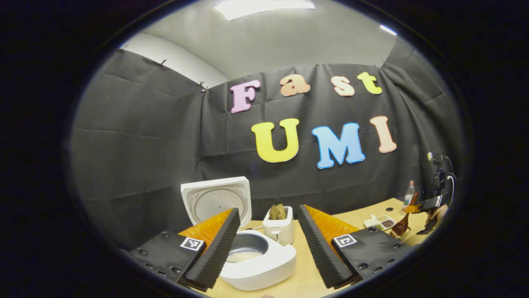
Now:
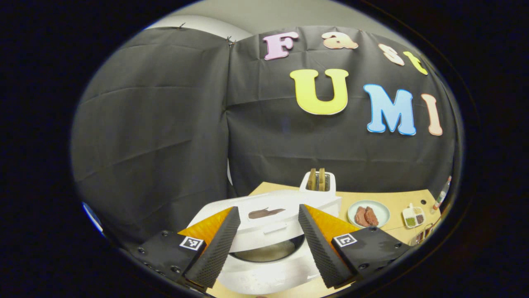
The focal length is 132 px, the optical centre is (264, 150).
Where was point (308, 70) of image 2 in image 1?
[265, 123]
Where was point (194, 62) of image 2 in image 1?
[172, 114]
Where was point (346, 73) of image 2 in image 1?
[297, 121]
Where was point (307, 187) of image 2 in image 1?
[270, 218]
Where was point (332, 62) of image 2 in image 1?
[285, 111]
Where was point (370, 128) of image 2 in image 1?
[320, 165]
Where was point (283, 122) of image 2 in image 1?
[248, 170]
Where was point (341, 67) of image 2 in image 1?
[294, 115]
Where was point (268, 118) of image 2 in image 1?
[235, 167]
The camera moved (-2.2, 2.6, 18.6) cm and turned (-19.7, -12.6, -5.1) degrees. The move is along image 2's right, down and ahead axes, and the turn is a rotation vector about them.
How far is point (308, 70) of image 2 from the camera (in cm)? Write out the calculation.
Match in image 1: (265, 123)
Lens distortion: too large to triangulate
Depth: about 63.3 cm
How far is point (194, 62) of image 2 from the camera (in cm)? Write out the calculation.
Match in image 1: (172, 114)
Lens distortion: too large to triangulate
Depth: about 65.0 cm
